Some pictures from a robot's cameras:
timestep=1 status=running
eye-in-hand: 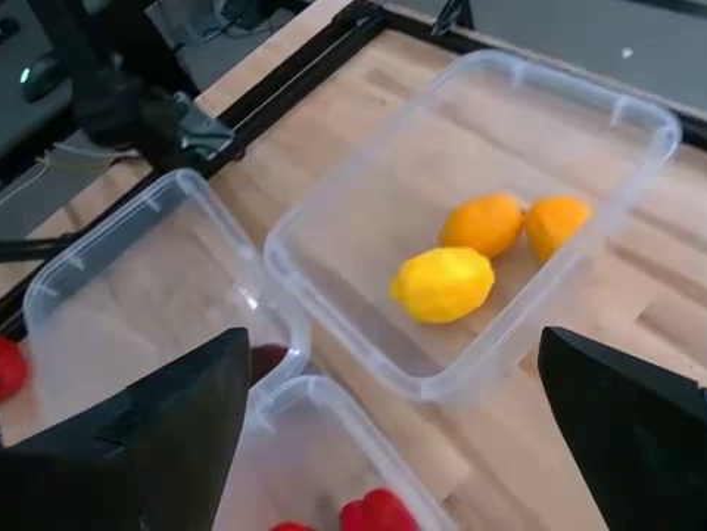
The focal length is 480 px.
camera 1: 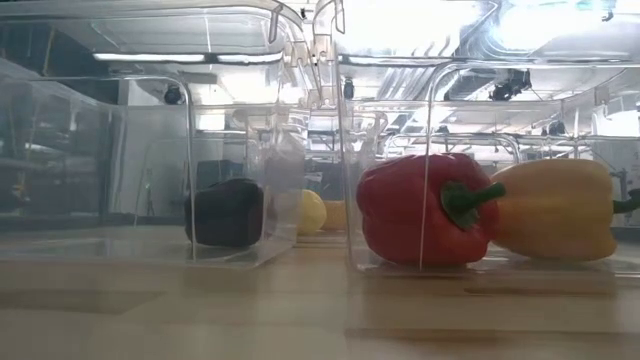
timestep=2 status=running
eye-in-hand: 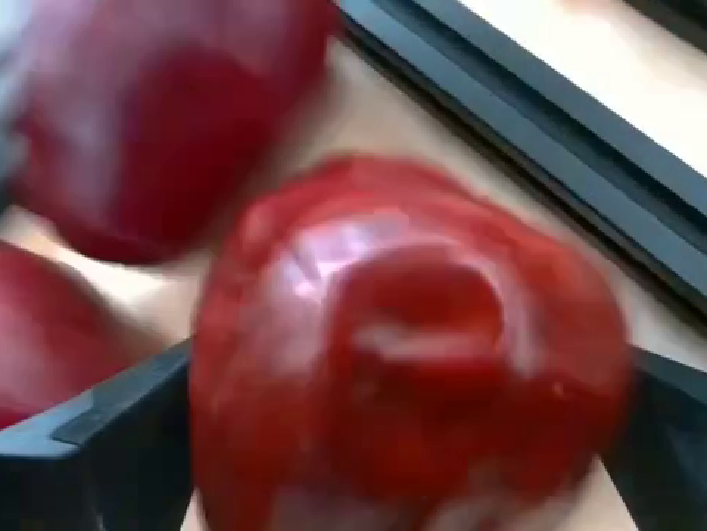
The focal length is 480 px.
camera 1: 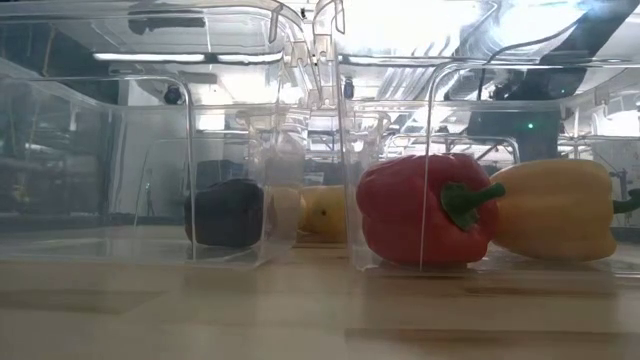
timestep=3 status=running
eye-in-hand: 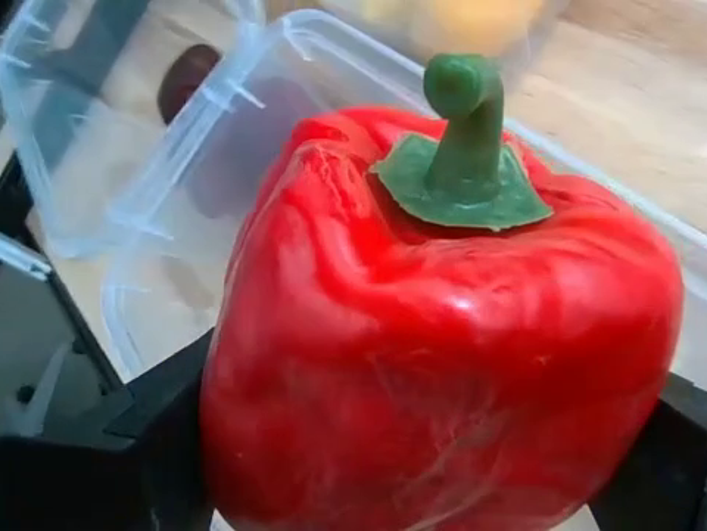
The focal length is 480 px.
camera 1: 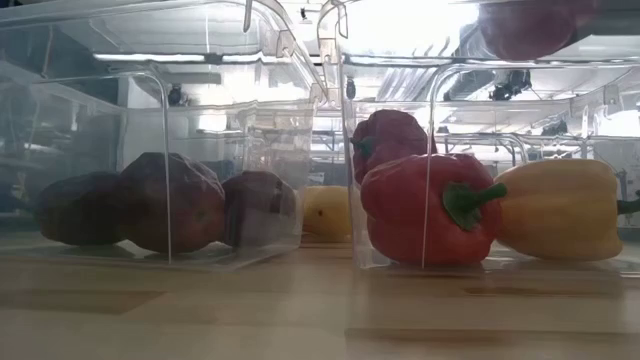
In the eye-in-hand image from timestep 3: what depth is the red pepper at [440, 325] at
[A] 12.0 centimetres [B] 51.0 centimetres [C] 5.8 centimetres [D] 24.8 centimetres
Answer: C
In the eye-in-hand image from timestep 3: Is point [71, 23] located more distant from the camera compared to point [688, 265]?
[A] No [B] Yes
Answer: B
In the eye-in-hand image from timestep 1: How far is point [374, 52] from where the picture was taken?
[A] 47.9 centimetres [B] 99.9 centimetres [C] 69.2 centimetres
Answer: C
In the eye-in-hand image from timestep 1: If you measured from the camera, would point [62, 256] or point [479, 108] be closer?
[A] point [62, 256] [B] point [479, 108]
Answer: A
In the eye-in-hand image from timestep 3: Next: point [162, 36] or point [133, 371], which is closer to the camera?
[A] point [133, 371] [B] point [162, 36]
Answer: A
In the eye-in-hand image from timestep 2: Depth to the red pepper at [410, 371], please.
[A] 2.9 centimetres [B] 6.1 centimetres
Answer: B
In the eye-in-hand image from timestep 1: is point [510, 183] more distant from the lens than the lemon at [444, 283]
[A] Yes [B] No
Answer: A
